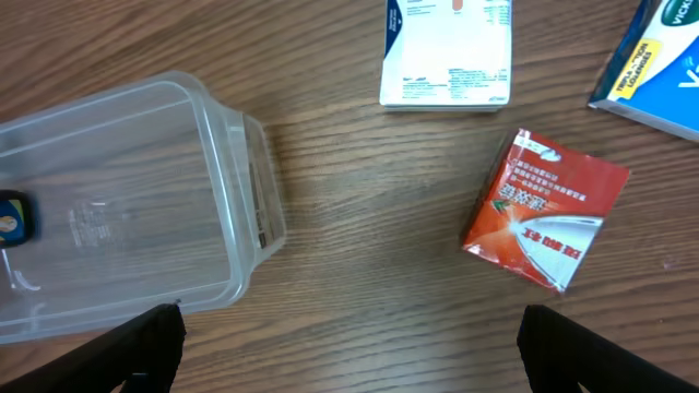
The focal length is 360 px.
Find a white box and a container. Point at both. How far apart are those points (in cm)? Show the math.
White box: at (448, 59), depth ≈ 22.0 cm
Container: at (139, 164), depth ≈ 31.4 cm
Difference across the image ≈ 25.5 cm
Depth difference = 31.4 - 22.0 = 9.4 cm
Distance = √(difference across the image² + depth difference²) = √(25.5² + 9.4²) = 27.2 cm
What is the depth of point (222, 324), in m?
0.311
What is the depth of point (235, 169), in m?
0.202
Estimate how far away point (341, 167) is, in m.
0.278
